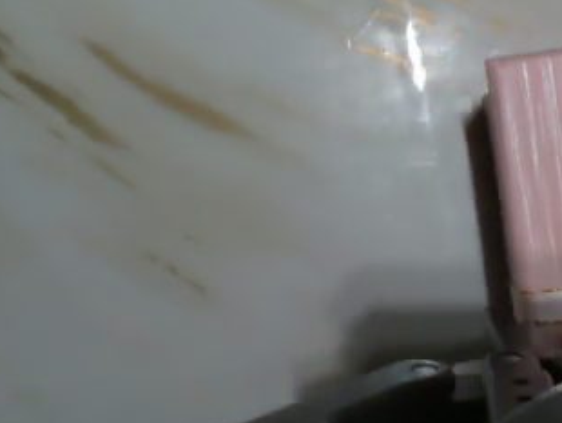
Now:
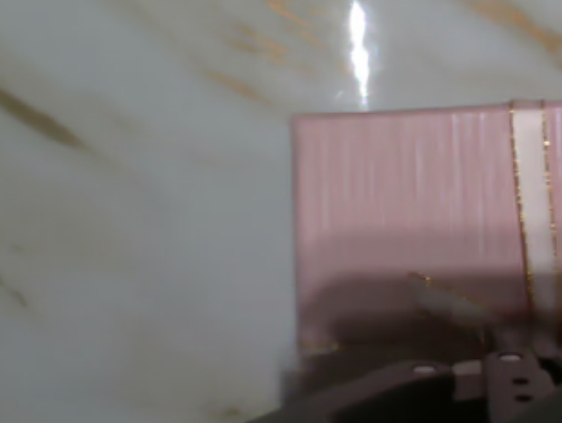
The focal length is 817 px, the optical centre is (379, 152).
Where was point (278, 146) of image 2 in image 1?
[435, 111]
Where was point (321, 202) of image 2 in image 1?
[528, 145]
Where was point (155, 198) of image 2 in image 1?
[317, 177]
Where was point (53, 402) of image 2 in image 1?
[238, 391]
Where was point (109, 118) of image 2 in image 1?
[263, 101]
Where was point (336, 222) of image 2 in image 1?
[546, 164]
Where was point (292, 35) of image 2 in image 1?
out of view
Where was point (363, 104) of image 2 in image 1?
hidden
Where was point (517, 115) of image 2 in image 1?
out of view
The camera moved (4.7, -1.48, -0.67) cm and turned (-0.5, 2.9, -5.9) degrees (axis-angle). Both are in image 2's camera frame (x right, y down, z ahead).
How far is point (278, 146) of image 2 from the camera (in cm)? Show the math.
Match in image 1: (435, 111)
Lens distortion: small
Corrected for the turn = (435, 111) rotated by (0.5, -2.9, 5.9) degrees = (398, 108)
Disparity in x = 398 − 278 = 120 px
Pixels from centre = 398 − 379 = 19 px
Depth = (focal length × move right − pixels from centre × move ahead) ÷ disparity = (817 × 4.7 − 19 × (-0.67)) ÷ 120 = (3839.9 − (-12.73)) ÷ 120 = 3852.63 ÷ 120 = 32.1 cm
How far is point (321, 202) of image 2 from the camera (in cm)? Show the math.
Match in image 1: (528, 145)
Lens distortion: small
Corrected for the turn = (528, 145) rotated by (0.5, -2.9, 5.9) degrees = (486, 151)
Disparity in x = 486 − 321 = 165 px
Pixels from centre = 486 − 379 = 107 px
Depth = (focal length × move right − pixels from centre × move ahead) ÷ disparity = (817 × 4.7 − 107 × (-0.67)) ÷ 165 = (3839.9 − (-71.69)) ÷ 165 = 3911.59 ÷ 165 = 23.7 cm
